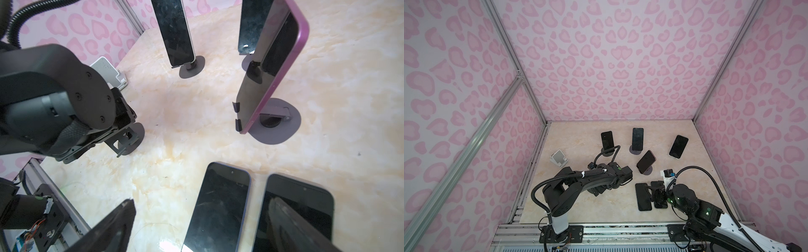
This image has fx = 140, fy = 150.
**Question:** From the camera, how far is the purple phone at (282,45) in m? Round it.
**Answer:** The purple phone at (282,45) sits about 0.12 meters away.

**Question:** how much left or right till im lined up with the purple phone at (282,45)
Answer in m. Round it.
**Answer:** It comes to 0.07 meters to the right.

